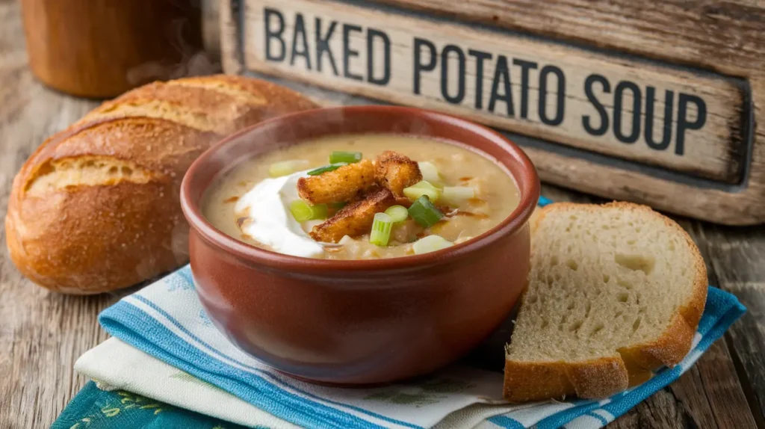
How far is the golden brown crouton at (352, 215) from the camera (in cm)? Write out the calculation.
Edge pixels: (311, 237), (394, 196)
Real span ≈ 3.7 cm
Span in pixels = √((394 − 311)² + (237 − 196)²) = 93 px
Focal length ≈ 2000 px
Distance from the camera = focal length × real span ÷ span in pixels = 2000 × 3.7 ÷ 93 = 79.6 cm
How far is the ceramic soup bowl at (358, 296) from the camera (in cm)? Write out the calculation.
Edge pixels: (180, 197), (538, 197)
Real span ≈ 14.3 cm
Span in pixels = 538 − 180 = 358 px
Distance from the camera = focal length × real span ÷ span in pixels = 2000 × 14.3 ÷ 358 = 79.9 cm
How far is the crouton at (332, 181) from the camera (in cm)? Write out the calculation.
Edge pixels: (299, 195), (376, 173)
Real span ≈ 3.3 cm
Span in pixels = √((376 − 299)² + (195 − 173)²) = 80 px
Distance from the camera = focal length × real span ÷ span in pixels = 2000 × 3.3 ÷ 80 = 82.5 cm
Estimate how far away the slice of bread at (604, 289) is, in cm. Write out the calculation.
Edge pixels: (521, 301), (706, 301)
Real span ≈ 7.9 cm
Span in pixels = 706 − 521 = 185 px
Distance from the camera = focal length × real span ÷ span in pixels = 2000 × 7.9 ÷ 185 = 85.4 cm
